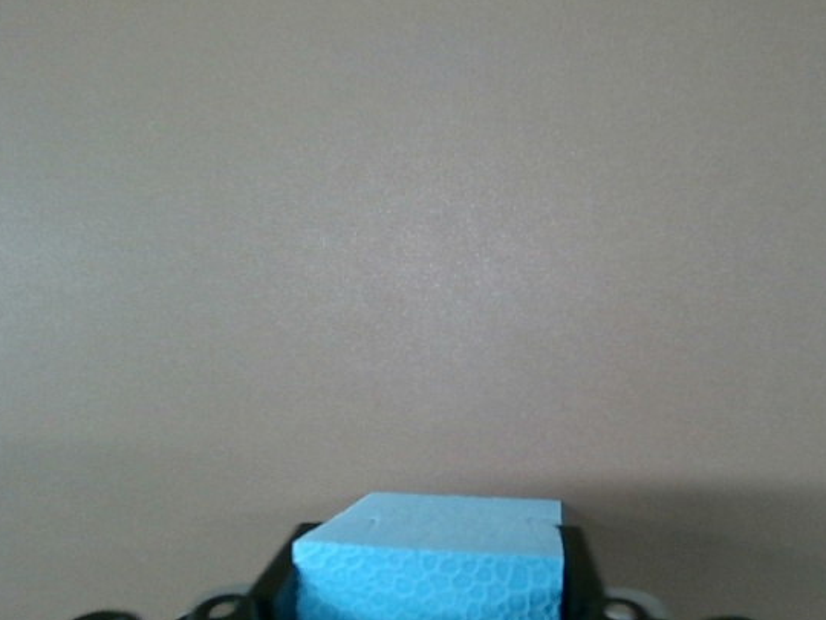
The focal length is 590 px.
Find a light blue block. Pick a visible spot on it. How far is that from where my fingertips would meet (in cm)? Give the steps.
Where the fingertips would meet: pixel (443, 553), depth: about 16.4 cm
Light blue block: pixel (429, 594), depth: about 12.4 cm
Forward = object depth - fingertip depth = 12.4 - 16.4 = -4.0 cm
Right of the fingertips: about 0.0 cm
Down from the fingertips: about -0.6 cm
Straight-line distance = sqrt(forward^2 + right^2 + down^2) = sqrt((-4.0)^2 + 0.0^2 + (-0.6)^2) = 4.0 cm
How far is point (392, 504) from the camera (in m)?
0.17
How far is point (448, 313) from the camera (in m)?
0.19
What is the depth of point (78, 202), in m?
0.21
